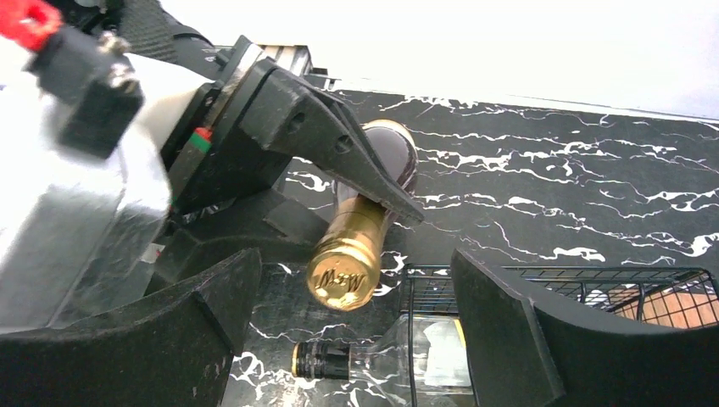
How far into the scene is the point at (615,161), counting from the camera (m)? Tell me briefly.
0.443 m, roughly.

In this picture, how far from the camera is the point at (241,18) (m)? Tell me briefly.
Estimated at 0.531 m.

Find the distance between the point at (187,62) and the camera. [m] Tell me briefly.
0.144 m.

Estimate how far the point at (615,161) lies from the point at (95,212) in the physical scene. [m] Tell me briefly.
approx 0.524 m

